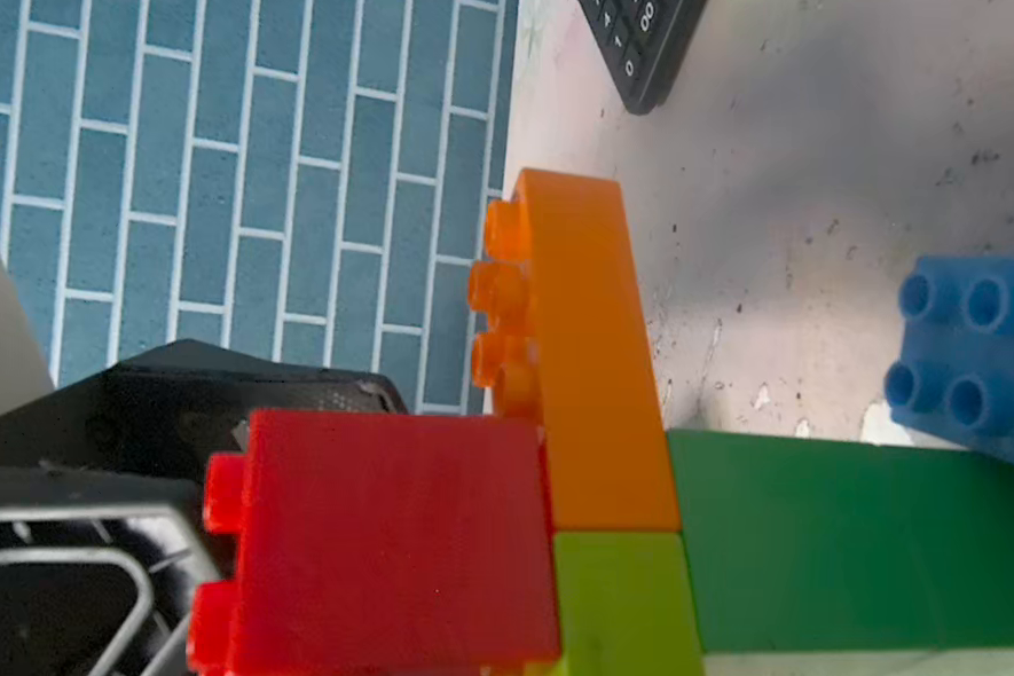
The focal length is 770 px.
**Does the orange brick located at 561,354 have a width larger than 6 centimetres? Return a boolean.**
false

